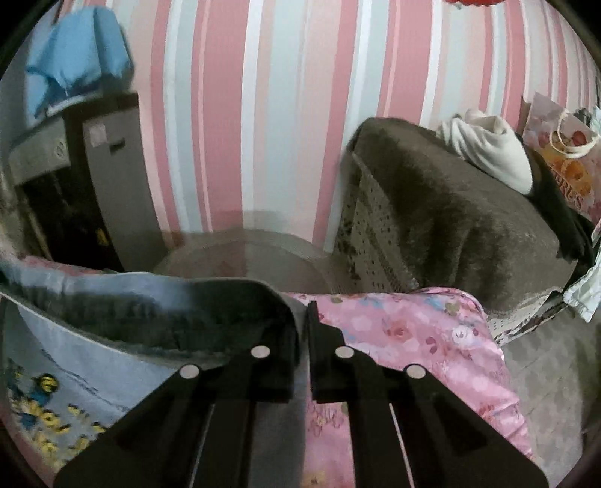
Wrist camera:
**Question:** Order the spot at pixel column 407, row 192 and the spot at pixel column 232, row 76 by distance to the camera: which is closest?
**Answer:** the spot at pixel column 407, row 192

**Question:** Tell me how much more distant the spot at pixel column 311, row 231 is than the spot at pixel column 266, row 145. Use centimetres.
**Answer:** 19.8 cm

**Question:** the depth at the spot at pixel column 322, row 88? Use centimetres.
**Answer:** 51.7 cm

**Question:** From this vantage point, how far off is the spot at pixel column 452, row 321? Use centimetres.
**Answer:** 26.1 cm

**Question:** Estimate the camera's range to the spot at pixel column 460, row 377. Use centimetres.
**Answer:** 19.5 cm

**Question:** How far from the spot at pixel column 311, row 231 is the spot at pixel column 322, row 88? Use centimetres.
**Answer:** 47.5 cm

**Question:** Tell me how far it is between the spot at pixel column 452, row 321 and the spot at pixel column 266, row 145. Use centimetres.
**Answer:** 61.3 cm

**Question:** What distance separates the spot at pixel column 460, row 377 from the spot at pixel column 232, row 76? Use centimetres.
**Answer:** 77.2 cm

